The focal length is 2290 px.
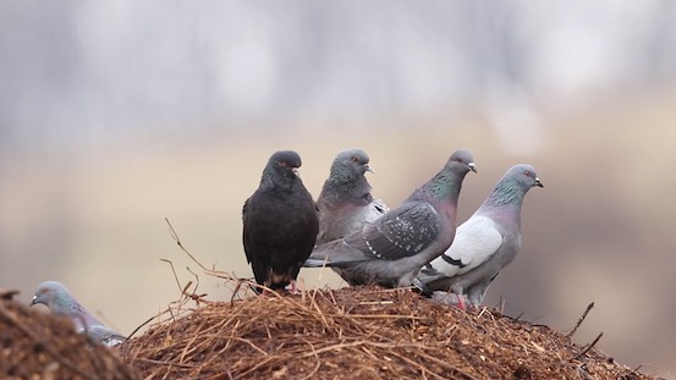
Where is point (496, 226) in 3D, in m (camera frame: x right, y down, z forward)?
(1.41, 0.33, 20.35)

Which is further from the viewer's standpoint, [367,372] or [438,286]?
[438,286]

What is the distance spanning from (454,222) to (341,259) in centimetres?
101

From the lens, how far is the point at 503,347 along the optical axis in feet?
47.1

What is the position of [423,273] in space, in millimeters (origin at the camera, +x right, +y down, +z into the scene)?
(754, 732, 20148)

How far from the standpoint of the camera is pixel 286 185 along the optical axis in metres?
17.3

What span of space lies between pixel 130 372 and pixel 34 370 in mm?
639

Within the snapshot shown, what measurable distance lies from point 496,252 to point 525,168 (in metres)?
1.50

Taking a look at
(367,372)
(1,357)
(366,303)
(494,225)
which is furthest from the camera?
(494,225)

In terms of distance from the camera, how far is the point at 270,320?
13.1 meters

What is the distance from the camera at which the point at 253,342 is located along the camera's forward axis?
12.9 metres

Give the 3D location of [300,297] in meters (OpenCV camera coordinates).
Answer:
(-0.24, 0.68, 14.51)

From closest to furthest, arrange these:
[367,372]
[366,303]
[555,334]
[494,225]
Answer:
[367,372], [366,303], [555,334], [494,225]

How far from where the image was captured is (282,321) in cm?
1312

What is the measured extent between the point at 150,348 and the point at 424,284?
6810 mm

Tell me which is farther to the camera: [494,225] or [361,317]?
[494,225]

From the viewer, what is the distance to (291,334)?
42.4ft

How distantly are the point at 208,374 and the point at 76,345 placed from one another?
3.94 metres

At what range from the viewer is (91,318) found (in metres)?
20.7

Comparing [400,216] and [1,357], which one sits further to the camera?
[400,216]

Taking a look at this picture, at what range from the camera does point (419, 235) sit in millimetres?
18135

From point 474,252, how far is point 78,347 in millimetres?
11461

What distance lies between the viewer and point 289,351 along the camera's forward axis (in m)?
12.5
